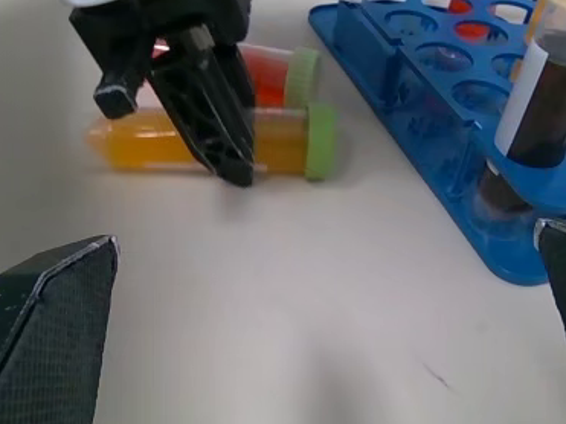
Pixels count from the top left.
Need to know if the surface at [423, 179] is further from the camera than the surface at [443, 324]. Format: JSON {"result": true}
How far does the camera sit from the surface at [380, 273]? I need it in centimeters. Format: JSON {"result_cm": 23.6}
Now find how far the surface at [380, 273] is from the surface at [237, 144]. I need it in centimeters. Format: JSON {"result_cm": 7.5}
